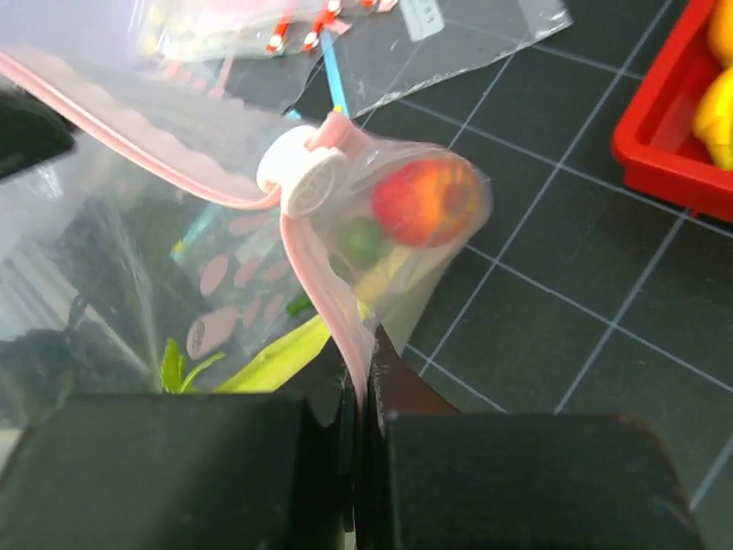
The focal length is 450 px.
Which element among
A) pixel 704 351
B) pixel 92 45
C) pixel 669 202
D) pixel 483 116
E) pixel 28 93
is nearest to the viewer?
pixel 28 93

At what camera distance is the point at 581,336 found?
0.367 meters

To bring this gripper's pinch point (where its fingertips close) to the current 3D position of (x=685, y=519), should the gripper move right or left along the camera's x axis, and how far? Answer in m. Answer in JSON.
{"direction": "right", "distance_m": 0.023}

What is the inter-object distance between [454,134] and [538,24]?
14.3 centimetres

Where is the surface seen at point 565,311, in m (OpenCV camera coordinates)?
(0.166, 0.031, 0.376)

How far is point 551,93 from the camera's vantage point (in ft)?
1.418

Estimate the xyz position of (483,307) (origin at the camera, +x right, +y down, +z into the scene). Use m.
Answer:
(0.103, 0.030, 0.400)

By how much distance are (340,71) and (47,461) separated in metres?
0.556

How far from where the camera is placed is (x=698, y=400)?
32.8 cm

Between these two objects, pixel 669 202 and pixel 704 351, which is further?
pixel 669 202

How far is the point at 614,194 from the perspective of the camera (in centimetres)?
38.7

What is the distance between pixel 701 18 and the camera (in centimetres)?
32.6

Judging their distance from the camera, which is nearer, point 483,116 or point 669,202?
point 669,202

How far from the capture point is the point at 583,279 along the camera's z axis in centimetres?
37.8

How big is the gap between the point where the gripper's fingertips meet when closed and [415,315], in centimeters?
26.5

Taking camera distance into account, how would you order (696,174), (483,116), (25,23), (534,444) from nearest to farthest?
(534,444)
(696,174)
(483,116)
(25,23)

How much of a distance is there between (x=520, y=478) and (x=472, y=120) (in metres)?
0.466

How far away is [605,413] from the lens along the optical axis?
0.033 metres

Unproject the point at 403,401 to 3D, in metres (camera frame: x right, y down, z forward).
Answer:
(0.006, 0.022, 0.078)

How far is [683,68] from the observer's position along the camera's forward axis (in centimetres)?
35.1

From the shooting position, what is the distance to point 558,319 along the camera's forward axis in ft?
1.235

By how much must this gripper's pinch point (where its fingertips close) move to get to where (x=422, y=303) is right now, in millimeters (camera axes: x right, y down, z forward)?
(52, 8, 261)

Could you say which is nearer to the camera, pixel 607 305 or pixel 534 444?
pixel 534 444

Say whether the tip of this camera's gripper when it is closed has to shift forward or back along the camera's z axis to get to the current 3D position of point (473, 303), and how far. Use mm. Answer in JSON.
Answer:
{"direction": "forward", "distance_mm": 255}

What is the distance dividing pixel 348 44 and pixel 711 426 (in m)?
0.518

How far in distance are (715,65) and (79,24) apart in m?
0.703

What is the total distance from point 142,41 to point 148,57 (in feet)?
0.068
